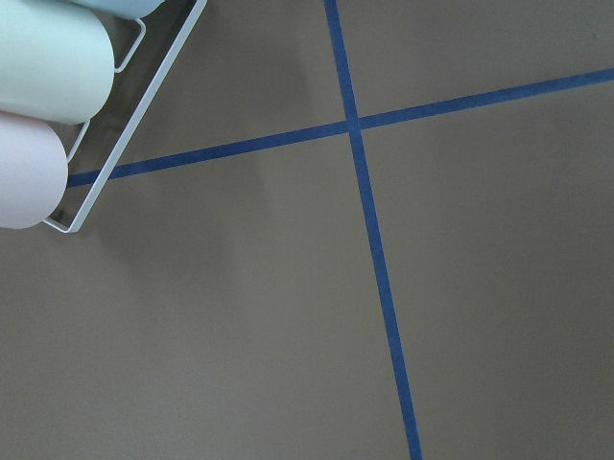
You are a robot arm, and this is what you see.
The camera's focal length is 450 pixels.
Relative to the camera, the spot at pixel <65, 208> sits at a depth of 15 inches.
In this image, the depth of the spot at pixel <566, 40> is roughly 14 inches.
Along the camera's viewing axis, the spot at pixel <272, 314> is 15 inches out.
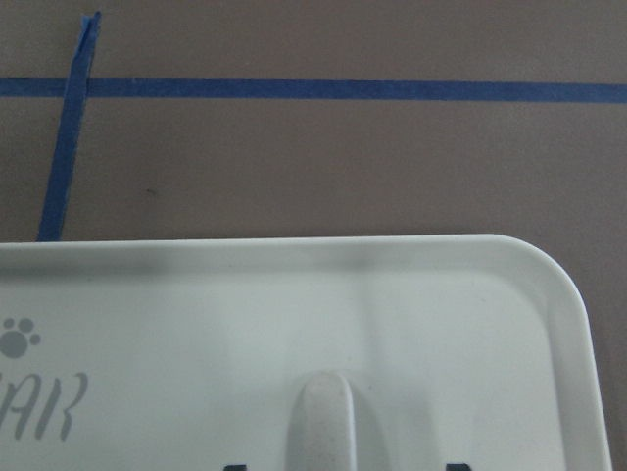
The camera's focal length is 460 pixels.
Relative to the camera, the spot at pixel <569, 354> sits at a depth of 7 inches.
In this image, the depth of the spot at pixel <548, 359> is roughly 7 inches.
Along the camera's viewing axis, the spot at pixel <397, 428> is 7 inches out.
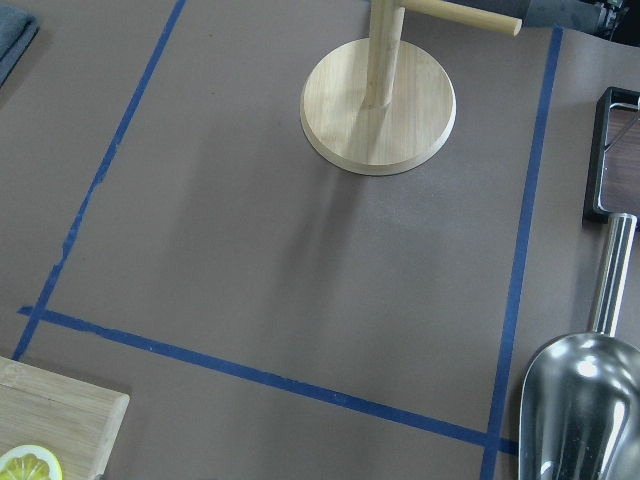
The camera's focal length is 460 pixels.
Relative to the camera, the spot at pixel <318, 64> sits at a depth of 18 inches.
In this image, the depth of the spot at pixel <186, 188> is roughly 17 inches.
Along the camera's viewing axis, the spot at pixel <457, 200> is 17 inches out.
